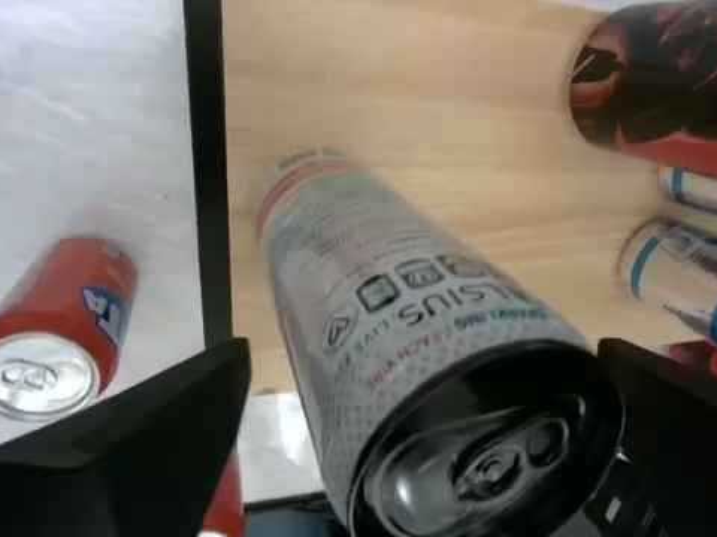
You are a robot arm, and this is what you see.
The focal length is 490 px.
The surface at (341, 127) to the surface at (205, 495), how far? No need to be exact. Tell me briefly. -> I'd say 0.16 m.
The surface at (672, 114) is less than 0.1 m from camera, true? Return a boolean. -> False
Of the surface at (699, 445) and the surface at (660, 225), which one is farther from the camera? Tell me briefly. -> That's the surface at (660, 225).
Depth-wise, which is further back, the surface at (525, 194) or the surface at (341, 127)? Tell me briefly. -> The surface at (525, 194) is the farther one.
For the surface at (616, 311) and the surface at (205, 495), how much farther from the camera is the first? No need to be exact. Tell me briefly. -> Just about 0.21 m.
Give the 3D distance separating the surface at (660, 225) and the surface at (699, 445). No need to be exact. Tell me briefly. -> Just about 0.23 m.
